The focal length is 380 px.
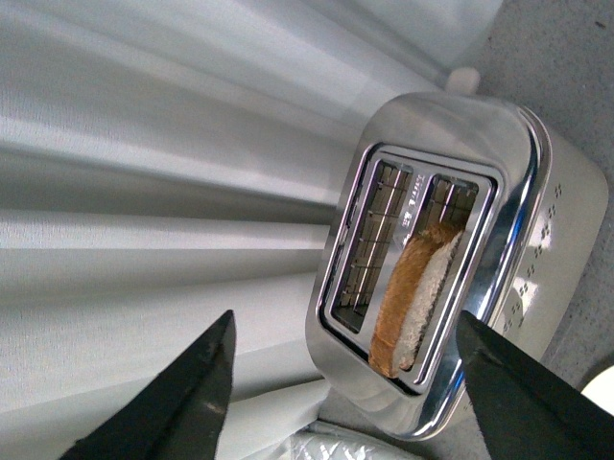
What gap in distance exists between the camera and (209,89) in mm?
335

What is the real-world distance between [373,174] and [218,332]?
24.4cm

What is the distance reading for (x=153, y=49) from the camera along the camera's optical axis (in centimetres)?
29.3

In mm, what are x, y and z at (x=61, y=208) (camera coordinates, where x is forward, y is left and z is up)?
(292, 189, 20)

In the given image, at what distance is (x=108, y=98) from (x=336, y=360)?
0.896ft

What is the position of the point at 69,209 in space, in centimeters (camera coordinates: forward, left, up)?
(29.6, 18.6, 2.0)

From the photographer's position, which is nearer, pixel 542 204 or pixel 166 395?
pixel 166 395

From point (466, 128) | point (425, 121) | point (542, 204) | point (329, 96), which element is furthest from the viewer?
point (329, 96)

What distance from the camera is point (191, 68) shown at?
12.49 inches

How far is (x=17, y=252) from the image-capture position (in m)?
0.275

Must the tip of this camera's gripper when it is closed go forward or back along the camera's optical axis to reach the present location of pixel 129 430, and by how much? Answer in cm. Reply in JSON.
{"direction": "back", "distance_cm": 4.0}

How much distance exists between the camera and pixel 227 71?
12.99 inches

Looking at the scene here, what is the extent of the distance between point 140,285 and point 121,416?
31.6cm

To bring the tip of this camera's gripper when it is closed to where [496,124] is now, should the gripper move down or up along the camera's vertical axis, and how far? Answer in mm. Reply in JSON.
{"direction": "up", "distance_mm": 91}

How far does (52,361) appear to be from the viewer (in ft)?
0.990

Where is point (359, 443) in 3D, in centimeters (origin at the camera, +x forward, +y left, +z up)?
(49.6, -6.8, -27.3)

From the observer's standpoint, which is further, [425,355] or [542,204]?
[425,355]

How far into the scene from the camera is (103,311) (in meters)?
0.321

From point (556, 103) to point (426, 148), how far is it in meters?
0.205

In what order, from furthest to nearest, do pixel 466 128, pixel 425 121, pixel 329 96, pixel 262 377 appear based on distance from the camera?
pixel 262 377 → pixel 329 96 → pixel 425 121 → pixel 466 128

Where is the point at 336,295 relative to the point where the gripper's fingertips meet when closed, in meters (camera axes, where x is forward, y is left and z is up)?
(0.234, -0.017, -0.031)

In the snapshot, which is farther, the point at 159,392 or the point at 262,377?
the point at 262,377

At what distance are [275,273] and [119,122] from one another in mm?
236

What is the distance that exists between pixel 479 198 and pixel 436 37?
11.43 inches

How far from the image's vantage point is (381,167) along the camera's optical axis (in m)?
0.308

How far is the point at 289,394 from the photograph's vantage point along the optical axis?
1.804ft

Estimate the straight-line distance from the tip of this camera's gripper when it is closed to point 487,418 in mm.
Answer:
41
